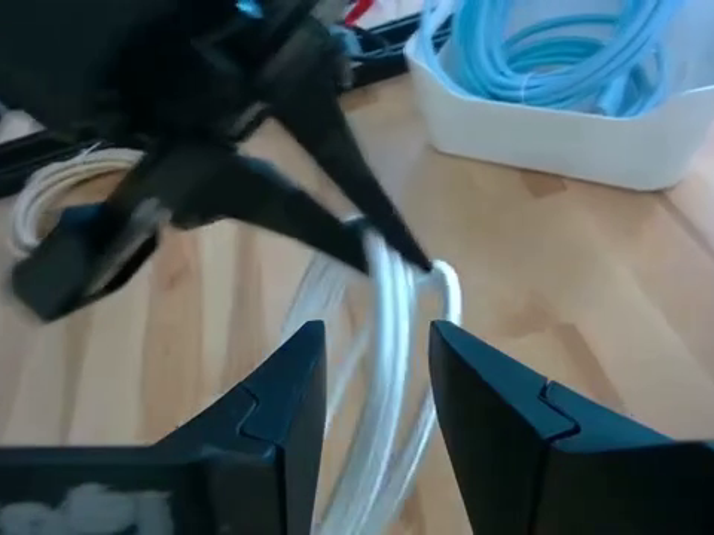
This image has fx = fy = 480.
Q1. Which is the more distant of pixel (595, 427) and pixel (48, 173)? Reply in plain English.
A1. From the camera's viewpoint, the farther of pixel (595, 427) and pixel (48, 173) is pixel (48, 173).

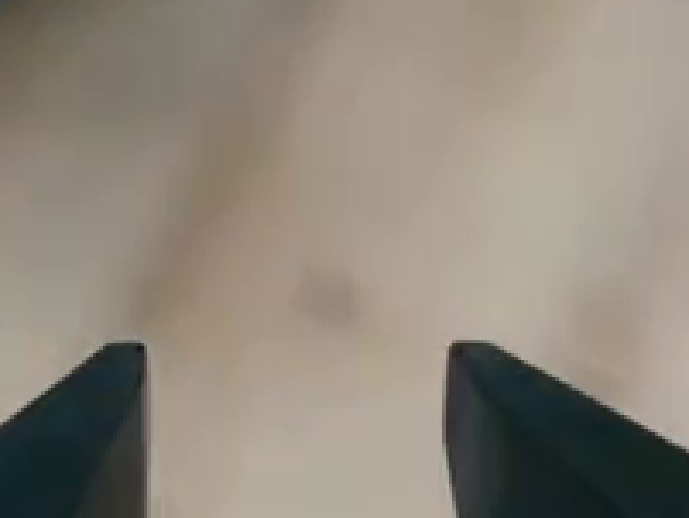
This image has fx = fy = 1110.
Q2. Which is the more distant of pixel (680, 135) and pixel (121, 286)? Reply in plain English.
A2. From the camera's viewpoint, the farther of pixel (680, 135) and pixel (121, 286) is pixel (680, 135).

